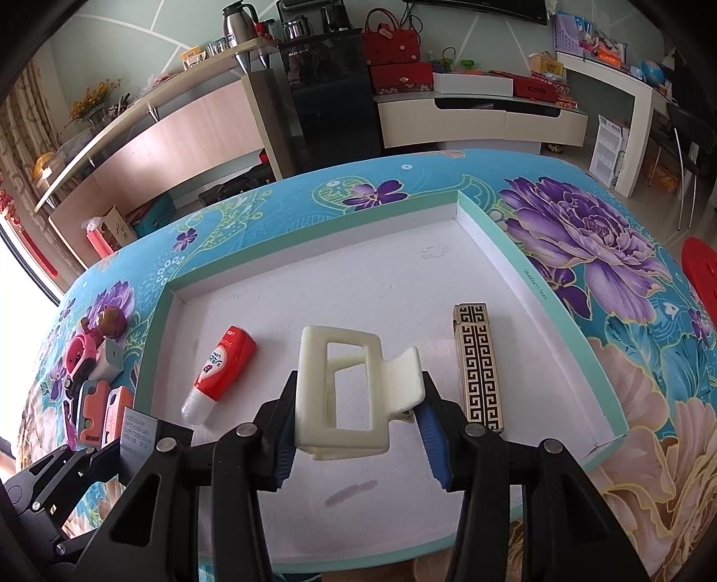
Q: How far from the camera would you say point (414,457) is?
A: 0.129 meters.
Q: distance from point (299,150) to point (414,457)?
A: 1.480 meters.
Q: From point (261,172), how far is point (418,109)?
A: 0.775 meters.
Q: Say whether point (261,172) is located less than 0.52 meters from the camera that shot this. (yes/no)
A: No.
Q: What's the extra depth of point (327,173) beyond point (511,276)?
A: 0.147 meters.
